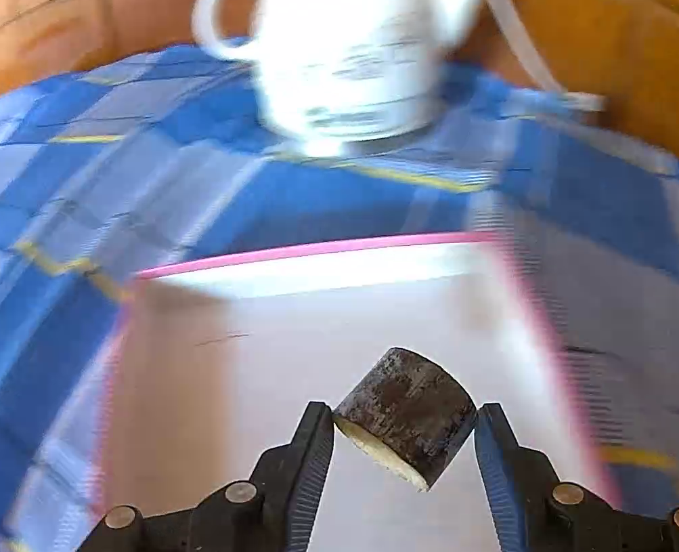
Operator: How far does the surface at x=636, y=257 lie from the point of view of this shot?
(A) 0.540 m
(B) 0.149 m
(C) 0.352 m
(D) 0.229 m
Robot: D
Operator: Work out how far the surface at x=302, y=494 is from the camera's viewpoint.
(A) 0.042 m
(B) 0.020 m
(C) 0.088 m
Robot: C
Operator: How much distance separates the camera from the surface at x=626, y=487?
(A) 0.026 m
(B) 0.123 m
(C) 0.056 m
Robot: B
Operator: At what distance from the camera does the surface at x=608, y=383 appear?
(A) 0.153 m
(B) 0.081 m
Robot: A
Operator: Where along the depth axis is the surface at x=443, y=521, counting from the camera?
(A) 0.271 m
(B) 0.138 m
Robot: B
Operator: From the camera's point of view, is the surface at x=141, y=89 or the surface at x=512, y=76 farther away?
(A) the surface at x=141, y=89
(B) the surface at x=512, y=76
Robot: A
